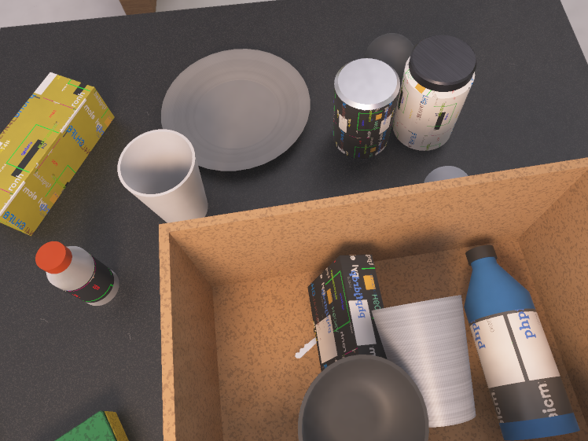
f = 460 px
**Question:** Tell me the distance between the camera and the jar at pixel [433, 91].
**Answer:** Maybe 50.4 cm.

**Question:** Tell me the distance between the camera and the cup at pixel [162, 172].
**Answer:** Maybe 56.1 cm.

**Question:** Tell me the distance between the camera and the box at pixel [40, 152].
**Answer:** Maybe 56.3 cm.

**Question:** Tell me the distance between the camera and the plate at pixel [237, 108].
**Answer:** Maybe 64.8 cm.

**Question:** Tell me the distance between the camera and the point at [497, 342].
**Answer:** Maybe 44.5 cm.

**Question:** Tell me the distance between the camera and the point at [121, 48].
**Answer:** Maybe 71.4 cm.

